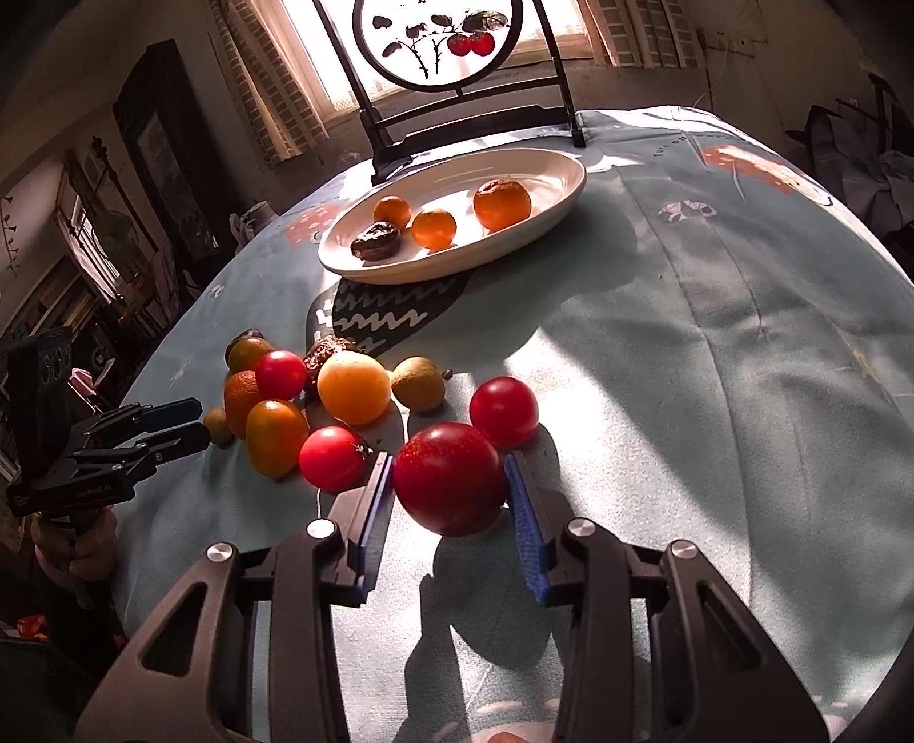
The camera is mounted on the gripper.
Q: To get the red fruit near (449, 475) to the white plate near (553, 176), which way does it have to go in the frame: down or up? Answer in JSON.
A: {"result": "up"}
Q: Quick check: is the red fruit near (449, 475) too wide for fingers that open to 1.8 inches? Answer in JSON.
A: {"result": false}
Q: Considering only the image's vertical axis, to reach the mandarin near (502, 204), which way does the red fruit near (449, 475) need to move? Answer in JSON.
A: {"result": "up"}
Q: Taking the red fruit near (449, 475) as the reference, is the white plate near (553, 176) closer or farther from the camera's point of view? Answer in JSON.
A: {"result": "farther"}
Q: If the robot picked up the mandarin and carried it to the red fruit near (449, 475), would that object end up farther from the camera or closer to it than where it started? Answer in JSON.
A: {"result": "closer"}
